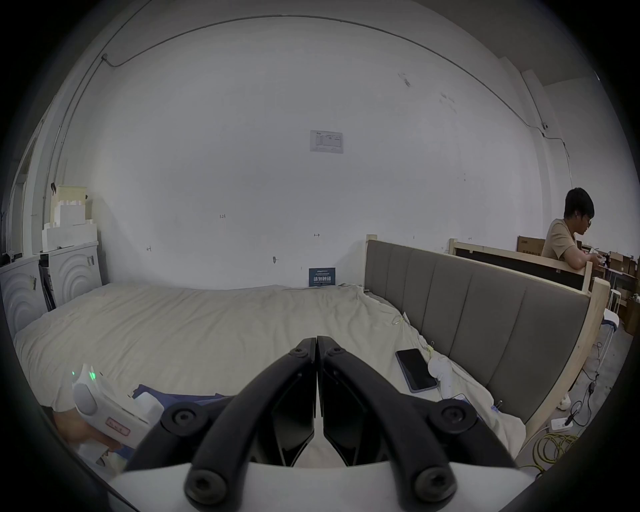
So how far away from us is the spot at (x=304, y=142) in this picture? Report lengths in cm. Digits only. 110.5
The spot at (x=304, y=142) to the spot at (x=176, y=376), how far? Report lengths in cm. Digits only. 135.1
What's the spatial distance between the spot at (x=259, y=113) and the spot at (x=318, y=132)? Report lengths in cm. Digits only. 43.9
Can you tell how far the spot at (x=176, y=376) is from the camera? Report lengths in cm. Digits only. 35.3
